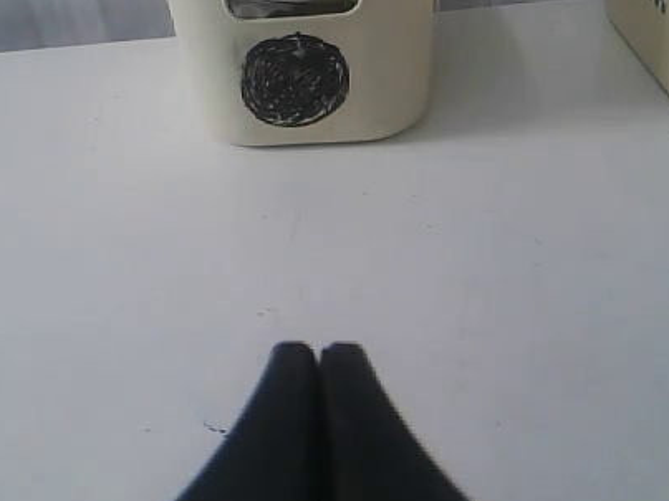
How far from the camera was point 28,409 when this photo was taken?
35.7 centimetres

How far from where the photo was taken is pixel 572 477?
31.1cm

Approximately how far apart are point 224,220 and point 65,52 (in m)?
0.324

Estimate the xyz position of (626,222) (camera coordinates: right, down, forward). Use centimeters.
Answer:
(15.4, -1.5, 43.8)

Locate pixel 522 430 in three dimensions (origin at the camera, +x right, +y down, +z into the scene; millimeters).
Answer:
(73, 70, 329)

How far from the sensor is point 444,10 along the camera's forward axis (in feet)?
2.513

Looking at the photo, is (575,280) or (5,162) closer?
(575,280)

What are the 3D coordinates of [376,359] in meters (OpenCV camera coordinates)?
(0.018, 0.048, 0.365)

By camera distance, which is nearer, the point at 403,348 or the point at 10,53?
the point at 403,348

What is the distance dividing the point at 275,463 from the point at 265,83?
0.423m

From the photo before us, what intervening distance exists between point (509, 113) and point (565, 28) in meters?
0.152

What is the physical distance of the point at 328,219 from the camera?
45.9 cm

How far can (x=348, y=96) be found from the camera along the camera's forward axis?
1.619ft

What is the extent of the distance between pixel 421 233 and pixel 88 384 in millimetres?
186

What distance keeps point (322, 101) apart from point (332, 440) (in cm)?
42.0

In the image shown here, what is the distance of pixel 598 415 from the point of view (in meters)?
0.333

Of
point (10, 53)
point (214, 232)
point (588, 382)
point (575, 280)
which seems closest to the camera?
point (588, 382)

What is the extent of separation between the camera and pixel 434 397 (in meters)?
0.346

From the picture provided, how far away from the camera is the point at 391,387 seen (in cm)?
35.2

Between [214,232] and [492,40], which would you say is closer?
[214,232]

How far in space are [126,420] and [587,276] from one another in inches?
8.85

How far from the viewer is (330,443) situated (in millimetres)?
91

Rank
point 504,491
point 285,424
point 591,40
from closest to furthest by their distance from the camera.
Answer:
point 285,424
point 504,491
point 591,40
